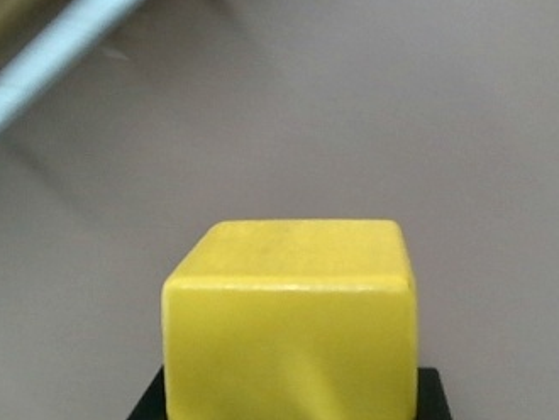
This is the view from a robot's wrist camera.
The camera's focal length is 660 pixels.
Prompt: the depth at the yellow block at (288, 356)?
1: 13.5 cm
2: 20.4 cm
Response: 1

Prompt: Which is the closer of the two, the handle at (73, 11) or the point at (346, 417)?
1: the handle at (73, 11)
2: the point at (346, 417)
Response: 2

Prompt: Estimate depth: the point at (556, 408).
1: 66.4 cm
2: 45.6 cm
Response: 2

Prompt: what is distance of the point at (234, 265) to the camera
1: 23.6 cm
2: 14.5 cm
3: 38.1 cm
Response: 2

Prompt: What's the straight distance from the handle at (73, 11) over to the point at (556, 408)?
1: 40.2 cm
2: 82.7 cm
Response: 1

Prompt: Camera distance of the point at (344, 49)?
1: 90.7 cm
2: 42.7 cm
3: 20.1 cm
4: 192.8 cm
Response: 2

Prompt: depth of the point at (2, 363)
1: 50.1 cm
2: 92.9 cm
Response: 1

